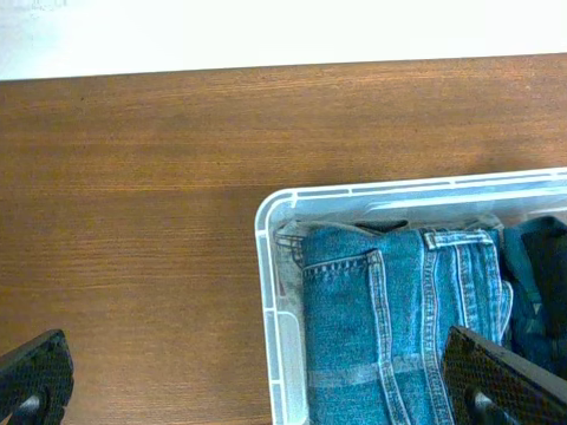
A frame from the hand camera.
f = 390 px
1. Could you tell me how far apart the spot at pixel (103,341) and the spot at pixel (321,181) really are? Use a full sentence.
The Euclidean distance from the spot at pixel (103,341) to the spot at pixel (321,181) measures 29.7 cm.
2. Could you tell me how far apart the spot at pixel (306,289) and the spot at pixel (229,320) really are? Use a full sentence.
The Euclidean distance from the spot at pixel (306,289) to the spot at pixel (229,320) measures 12.7 cm.
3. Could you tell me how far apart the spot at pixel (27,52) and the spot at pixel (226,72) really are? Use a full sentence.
The Euclidean distance from the spot at pixel (27,52) to the spot at pixel (226,72) measures 22.5 cm.
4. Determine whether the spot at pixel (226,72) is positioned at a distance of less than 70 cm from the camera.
Yes.
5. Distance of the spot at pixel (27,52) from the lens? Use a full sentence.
The spot at pixel (27,52) sits 41.2 cm from the camera.
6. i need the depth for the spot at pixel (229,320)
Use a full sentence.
Seen from the camera, the spot at pixel (229,320) lies at a depth of 40.8 cm.
